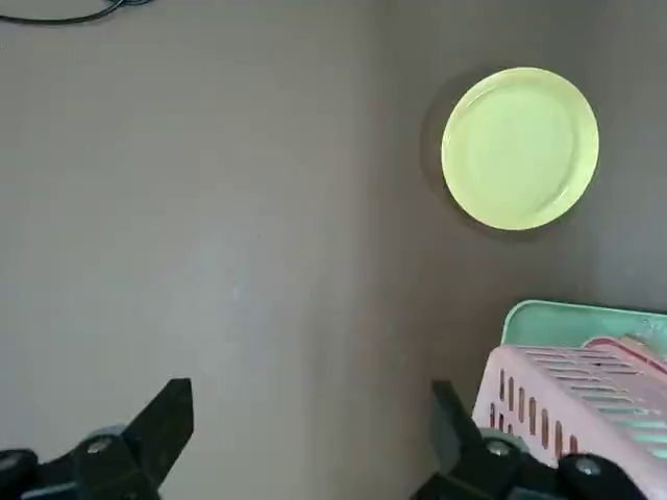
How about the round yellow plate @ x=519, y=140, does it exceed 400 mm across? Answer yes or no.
no

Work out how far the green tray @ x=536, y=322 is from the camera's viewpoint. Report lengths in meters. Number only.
0.522

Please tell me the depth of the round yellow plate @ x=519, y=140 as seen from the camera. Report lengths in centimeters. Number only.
48.5

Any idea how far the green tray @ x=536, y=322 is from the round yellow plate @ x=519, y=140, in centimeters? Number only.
23.3

